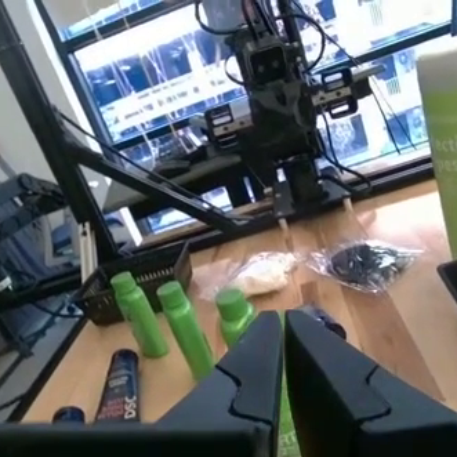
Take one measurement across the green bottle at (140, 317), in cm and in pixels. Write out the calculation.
Physical span: about 10.1 cm
Edge pixels: (119, 273), (159, 356)
Span in the image = sqrt((159 - 119)^2 + (356 - 273)^2) = 92 px
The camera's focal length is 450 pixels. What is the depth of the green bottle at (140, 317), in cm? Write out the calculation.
Depth = focal length * physical span / span in the image = 450 * 10.1 / 92 = 49.4 cm
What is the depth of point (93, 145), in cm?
73.7
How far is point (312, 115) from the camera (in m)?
0.535
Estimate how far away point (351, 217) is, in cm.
66.5
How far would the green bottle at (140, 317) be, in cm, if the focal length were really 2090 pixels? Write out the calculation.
Depth = focal length * physical span / span in the image = 2090 * 10.1 / 92 = 229.4 cm
